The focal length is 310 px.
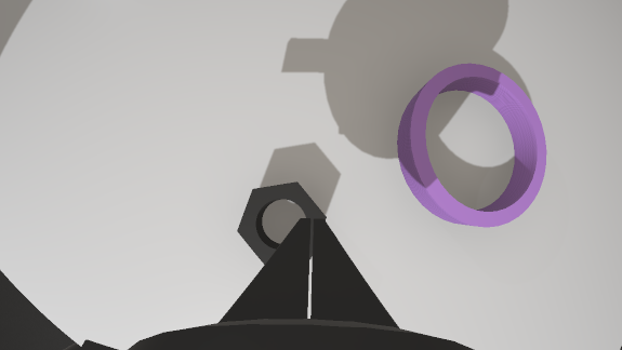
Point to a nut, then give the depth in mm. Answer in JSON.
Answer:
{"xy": [255, 226], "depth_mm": 147}

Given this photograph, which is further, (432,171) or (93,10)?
(93,10)

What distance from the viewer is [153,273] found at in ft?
0.54

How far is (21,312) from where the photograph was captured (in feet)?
2.73

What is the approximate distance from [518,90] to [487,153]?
0.04m

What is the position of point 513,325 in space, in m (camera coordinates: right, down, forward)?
(0.138, 0.103, 0.162)

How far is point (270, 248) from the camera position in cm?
14.6

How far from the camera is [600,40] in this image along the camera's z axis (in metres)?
0.18

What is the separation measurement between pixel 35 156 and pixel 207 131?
0.496ft

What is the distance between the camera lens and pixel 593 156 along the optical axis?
0.566 feet

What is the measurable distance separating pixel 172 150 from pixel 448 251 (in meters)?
0.17

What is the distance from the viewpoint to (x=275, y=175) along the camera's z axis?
0.556 ft

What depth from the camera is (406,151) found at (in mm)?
156

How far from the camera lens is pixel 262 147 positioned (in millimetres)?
171

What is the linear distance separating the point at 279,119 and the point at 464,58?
12.8cm

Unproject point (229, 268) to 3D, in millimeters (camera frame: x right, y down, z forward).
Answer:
(-46, 53, 165)

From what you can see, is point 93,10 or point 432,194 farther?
point 93,10
